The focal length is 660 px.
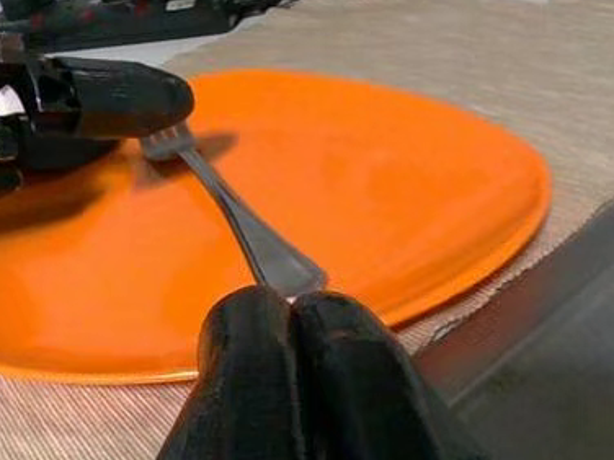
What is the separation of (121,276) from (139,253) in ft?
0.043

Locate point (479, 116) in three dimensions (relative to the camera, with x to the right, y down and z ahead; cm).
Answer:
(7.7, -5.1, 30.5)

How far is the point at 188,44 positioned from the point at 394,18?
0.163m

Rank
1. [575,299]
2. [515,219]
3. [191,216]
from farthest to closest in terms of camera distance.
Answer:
[191,216], [515,219], [575,299]

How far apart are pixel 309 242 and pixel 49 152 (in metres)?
0.117

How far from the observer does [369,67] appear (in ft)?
1.265

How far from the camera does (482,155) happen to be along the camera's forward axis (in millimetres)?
266

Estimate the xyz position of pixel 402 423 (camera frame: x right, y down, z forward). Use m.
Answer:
(0.010, 0.020, 0.066)

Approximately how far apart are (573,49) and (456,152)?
0.431 ft

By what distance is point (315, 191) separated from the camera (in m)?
0.260

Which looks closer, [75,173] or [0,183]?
[0,183]

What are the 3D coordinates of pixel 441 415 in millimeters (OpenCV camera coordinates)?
(14, 20, 70)

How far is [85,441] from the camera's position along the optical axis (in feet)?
0.590

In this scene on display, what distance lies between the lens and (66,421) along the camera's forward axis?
188 mm

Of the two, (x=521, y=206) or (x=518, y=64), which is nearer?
(x=521, y=206)

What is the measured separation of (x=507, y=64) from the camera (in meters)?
0.354

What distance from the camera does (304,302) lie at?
0.322 ft

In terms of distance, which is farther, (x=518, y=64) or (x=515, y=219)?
(x=518, y=64)

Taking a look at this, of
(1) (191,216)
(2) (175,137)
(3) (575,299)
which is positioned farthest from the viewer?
(2) (175,137)

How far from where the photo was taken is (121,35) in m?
0.545

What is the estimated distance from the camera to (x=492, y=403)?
6.60 inches

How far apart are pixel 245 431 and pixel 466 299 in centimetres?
15.0

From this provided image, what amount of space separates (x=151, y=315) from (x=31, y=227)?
8.8 centimetres
